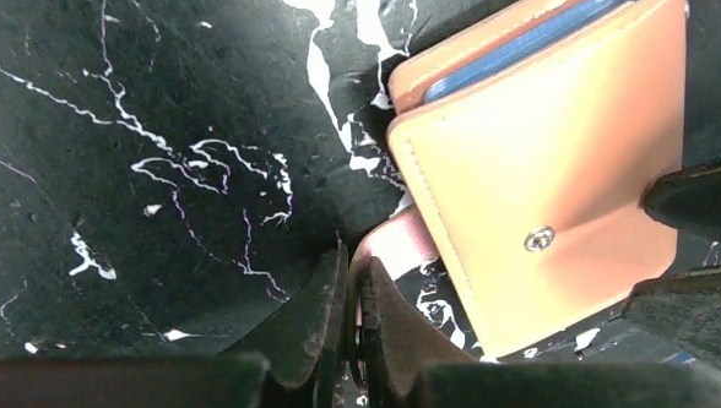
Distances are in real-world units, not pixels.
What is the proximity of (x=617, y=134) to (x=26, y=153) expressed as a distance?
0.131m

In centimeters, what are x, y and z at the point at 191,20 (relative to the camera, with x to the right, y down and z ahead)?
(-3.2, -3.5, 10.0)

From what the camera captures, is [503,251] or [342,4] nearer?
[342,4]

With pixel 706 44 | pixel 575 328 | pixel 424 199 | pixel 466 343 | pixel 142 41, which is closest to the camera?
pixel 142 41

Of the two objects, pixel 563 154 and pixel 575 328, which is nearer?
pixel 563 154

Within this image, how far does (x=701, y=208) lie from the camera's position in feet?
0.453

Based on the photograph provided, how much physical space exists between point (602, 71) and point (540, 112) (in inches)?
0.63

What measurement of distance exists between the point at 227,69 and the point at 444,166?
0.167 feet

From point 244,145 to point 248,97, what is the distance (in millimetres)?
12

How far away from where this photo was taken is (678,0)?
0.112 meters

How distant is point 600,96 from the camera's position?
0.119 meters

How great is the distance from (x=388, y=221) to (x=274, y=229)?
1.25 inches

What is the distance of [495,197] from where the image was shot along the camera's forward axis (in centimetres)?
12.8

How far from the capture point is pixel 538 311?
0.162 metres

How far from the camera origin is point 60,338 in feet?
0.439

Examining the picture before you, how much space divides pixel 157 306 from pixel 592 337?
18.4cm

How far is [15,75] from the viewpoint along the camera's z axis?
0.314 feet

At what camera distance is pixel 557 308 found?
164mm

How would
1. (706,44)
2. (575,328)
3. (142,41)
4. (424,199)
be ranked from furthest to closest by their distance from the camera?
1. (575,328)
2. (706,44)
3. (424,199)
4. (142,41)

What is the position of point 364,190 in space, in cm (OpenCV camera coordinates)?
(0.1, -0.4, 13.8)

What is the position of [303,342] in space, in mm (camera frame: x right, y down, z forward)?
(-9, 22, 84)

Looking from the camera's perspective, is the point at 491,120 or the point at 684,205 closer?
the point at 491,120

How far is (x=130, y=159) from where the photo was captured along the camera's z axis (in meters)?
0.112
